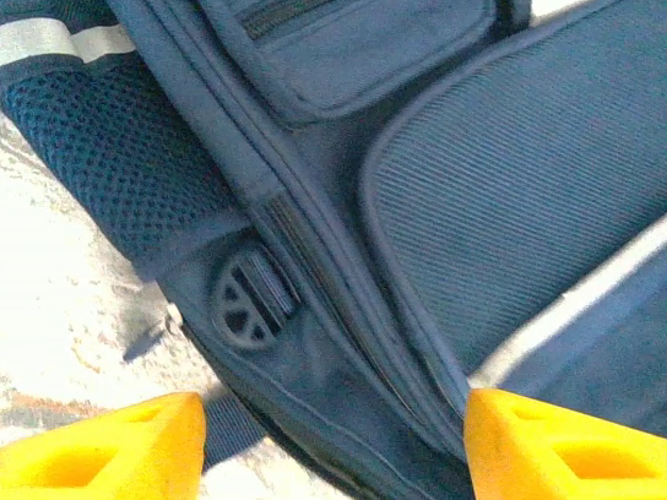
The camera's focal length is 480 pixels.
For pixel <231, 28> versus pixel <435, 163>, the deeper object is pixel <435, 163>.
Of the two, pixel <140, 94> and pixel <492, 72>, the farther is pixel <492, 72>.
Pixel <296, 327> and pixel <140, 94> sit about 9.3 cm from each other.
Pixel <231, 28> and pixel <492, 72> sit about 10.5 cm from each other.
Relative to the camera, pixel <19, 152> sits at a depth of 16.8 cm.
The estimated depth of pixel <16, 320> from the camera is 16.6 cm.
